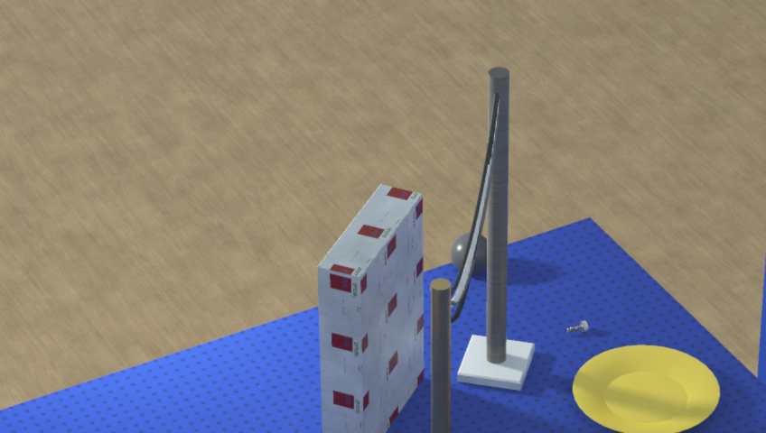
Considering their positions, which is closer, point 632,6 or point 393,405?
point 393,405

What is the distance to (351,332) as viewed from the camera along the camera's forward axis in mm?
3833

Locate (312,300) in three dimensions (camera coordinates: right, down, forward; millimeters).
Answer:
(-127, 153, 5767)

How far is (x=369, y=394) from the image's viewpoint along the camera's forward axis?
3905 mm

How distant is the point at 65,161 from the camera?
6.150m

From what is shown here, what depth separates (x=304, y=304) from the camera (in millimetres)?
5758

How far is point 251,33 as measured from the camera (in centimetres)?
652.4

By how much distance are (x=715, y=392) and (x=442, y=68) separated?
8.060 feet

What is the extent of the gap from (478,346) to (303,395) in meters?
0.238

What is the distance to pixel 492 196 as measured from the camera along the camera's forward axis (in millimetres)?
3934

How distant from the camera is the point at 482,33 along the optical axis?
256.40 inches

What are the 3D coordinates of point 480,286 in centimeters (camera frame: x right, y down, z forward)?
(12.9, 9.3, 424.5)

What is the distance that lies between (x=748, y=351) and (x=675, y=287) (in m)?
0.225

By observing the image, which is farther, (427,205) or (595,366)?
(427,205)

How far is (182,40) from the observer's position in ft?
21.350

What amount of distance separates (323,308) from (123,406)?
0.359 metres

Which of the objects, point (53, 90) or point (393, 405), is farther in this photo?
point (53, 90)
